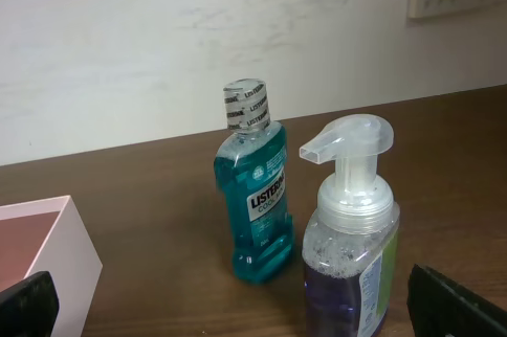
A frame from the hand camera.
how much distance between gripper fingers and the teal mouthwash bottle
16.2 centimetres.
